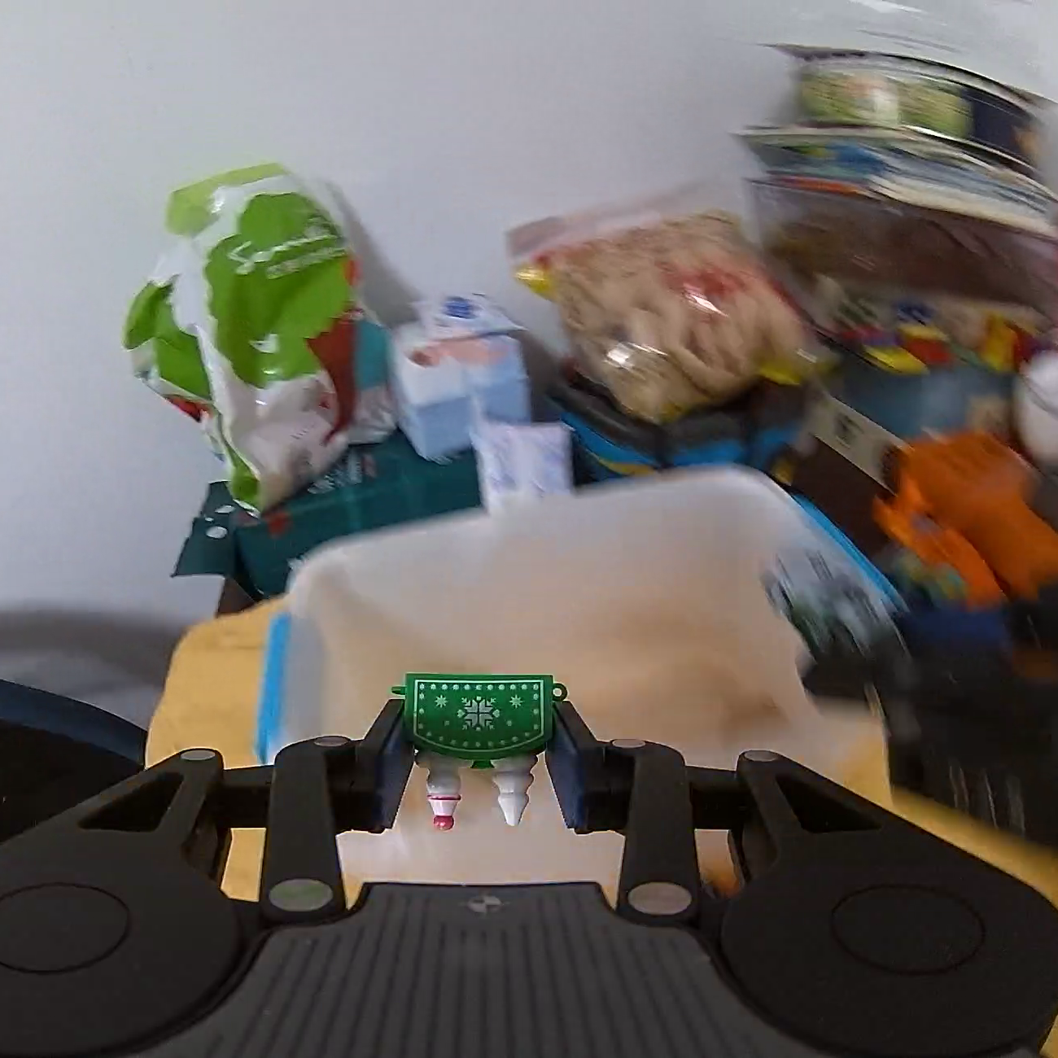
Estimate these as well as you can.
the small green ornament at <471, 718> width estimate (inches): 0.8
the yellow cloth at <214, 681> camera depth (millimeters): 453
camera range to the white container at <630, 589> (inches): 14.5
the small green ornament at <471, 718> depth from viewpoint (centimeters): 13.2
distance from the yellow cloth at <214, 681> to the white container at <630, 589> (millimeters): 329
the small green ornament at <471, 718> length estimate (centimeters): 3.3
